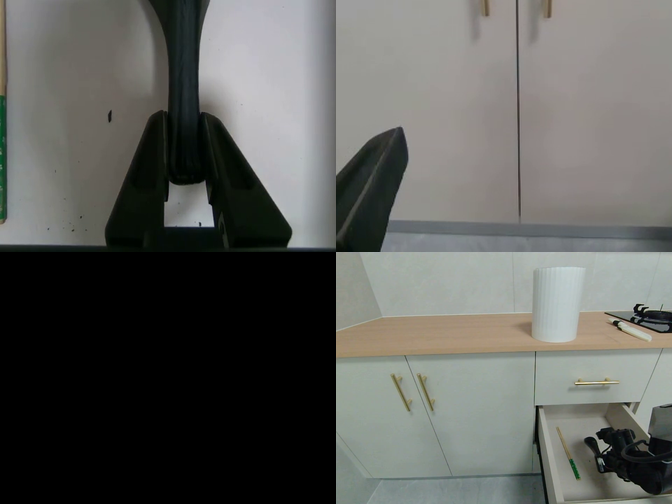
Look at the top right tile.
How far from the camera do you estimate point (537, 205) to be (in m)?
0.78

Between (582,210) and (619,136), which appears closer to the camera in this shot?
(619,136)

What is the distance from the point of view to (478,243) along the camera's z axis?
91.8 centimetres

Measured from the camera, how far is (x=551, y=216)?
0.80 m

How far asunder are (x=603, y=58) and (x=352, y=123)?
440 millimetres

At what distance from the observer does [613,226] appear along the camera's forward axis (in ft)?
2.89

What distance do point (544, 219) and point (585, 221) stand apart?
0.09 m

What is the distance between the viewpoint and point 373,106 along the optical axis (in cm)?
65.1

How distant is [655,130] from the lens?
644mm

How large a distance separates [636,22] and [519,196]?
0.40 m

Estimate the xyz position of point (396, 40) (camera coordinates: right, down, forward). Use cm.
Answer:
(-15.9, -12.6, 57.8)

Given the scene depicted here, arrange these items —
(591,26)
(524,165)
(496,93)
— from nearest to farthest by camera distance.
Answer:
(591,26), (496,93), (524,165)

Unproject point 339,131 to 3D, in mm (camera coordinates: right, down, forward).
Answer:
(-295, 11, 686)

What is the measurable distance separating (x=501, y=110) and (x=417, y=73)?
147mm

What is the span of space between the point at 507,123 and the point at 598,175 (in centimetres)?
21.3

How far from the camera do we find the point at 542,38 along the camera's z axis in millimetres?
562

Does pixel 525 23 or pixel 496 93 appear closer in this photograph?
pixel 525 23

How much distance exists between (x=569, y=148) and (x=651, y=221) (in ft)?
0.92

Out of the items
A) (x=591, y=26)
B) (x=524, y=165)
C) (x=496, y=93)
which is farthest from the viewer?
(x=524, y=165)

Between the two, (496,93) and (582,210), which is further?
(582,210)

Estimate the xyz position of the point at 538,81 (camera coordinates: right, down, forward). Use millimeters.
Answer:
(56, -69, 605)

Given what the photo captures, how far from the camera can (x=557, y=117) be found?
644 mm

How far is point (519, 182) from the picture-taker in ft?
2.44
